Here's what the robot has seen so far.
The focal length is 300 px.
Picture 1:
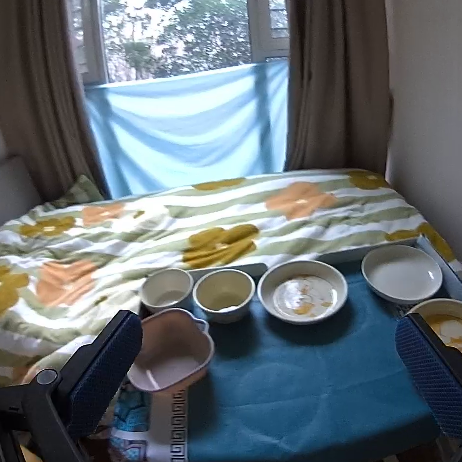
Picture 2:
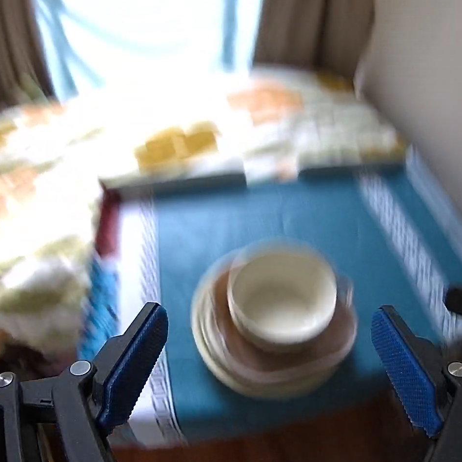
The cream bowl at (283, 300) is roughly 0.12 m across.
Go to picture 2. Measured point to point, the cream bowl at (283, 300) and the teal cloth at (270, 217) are 0.20 m apart.
